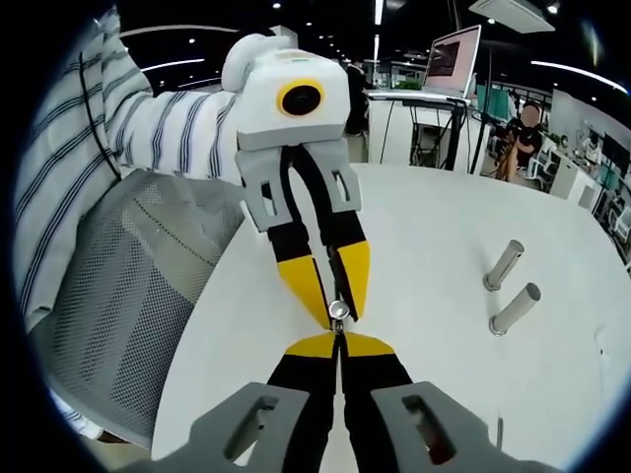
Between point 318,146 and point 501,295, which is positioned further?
point 501,295

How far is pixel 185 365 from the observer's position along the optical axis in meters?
0.142

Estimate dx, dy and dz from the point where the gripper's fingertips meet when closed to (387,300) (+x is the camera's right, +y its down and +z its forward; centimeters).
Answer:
(5.4, -0.4, 6.9)

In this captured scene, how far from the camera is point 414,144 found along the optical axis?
69.36 inches

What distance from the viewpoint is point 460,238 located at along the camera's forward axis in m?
0.250

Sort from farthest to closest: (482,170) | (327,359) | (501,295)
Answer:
(482,170) > (501,295) > (327,359)

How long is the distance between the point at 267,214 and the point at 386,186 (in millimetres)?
289

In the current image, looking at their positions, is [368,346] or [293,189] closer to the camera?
[368,346]

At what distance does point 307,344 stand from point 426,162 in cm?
246.9

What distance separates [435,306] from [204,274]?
0.299m

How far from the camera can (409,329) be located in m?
0.169

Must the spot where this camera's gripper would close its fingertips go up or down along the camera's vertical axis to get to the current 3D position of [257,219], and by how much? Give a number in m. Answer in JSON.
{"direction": "up", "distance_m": 0.075}

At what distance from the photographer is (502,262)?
0.166 metres

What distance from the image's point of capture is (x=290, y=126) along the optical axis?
0.114 meters

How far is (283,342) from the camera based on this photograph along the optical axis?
0.551 feet

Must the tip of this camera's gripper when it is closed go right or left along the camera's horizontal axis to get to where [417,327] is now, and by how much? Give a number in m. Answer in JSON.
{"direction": "right", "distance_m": 0.077}

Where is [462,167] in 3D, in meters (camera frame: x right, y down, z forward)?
(1.227, -0.687, 1.547)

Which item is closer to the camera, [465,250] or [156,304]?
[156,304]

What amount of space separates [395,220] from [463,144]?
1.816m

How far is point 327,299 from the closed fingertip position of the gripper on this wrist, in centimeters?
7.6

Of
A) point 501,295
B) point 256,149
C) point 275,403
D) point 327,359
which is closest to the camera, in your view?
point 275,403

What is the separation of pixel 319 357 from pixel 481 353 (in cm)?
16.5

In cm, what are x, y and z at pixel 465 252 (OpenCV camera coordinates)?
(17.8, 1.4, 23.1)

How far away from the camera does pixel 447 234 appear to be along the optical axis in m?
0.258

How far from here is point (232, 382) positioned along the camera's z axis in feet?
0.446

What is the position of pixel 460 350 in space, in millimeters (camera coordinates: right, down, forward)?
(120, 99, 144)

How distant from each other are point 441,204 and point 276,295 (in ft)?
0.953
